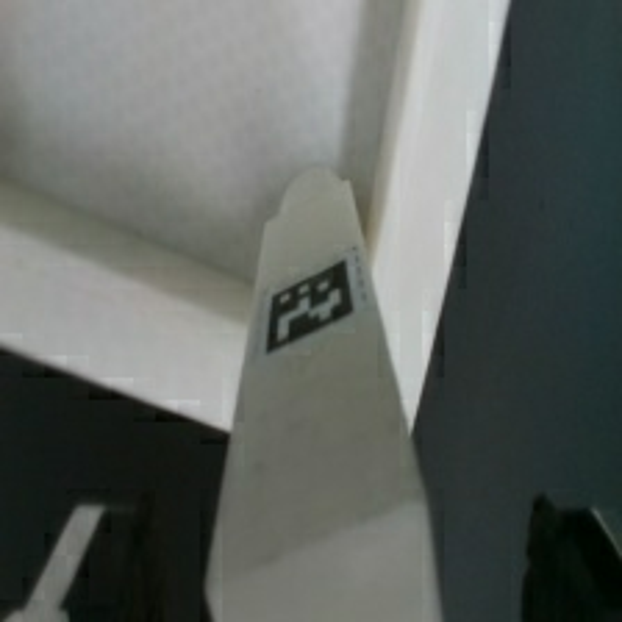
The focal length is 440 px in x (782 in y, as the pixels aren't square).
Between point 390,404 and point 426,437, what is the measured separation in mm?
144

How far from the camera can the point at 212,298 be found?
0.169 metres

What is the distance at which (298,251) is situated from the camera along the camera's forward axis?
5.19 inches

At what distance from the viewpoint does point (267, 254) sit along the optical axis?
0.456ft

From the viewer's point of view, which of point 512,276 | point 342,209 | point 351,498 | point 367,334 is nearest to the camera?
point 351,498

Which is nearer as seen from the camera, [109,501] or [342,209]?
[342,209]

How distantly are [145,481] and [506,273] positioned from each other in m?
0.175

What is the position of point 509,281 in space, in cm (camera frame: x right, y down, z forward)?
(8.6, -0.6, 19.5)

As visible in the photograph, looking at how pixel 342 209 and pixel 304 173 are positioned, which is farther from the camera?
pixel 304 173

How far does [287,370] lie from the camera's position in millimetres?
92

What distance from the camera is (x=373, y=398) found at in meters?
0.077

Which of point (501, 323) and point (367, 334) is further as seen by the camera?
point (501, 323)

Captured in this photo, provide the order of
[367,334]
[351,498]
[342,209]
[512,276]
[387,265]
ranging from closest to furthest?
[351,498], [367,334], [342,209], [387,265], [512,276]

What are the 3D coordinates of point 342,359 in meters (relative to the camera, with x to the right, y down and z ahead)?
(0.006, 0.006, 0.088)

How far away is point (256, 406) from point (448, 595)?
182 mm

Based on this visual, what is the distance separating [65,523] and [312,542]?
197 mm

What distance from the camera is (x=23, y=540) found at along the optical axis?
21.3 centimetres

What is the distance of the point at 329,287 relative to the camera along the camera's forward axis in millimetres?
110

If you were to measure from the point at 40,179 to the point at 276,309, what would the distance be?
0.396 ft

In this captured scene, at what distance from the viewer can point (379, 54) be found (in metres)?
0.169

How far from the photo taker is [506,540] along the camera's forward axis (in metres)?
0.225

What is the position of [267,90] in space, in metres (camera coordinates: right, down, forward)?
(-0.018, -0.047, 0.170)

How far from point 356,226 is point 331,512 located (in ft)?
0.240
